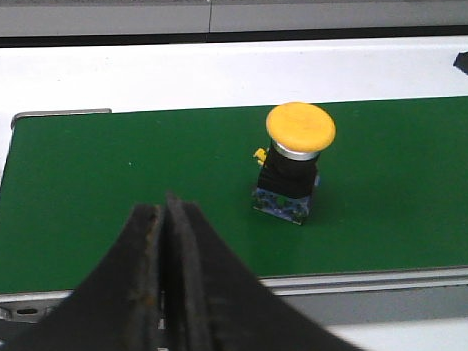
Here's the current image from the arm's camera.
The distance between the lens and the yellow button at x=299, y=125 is 28.7 centimetres.
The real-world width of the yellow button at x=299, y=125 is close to 3.8 centimetres.
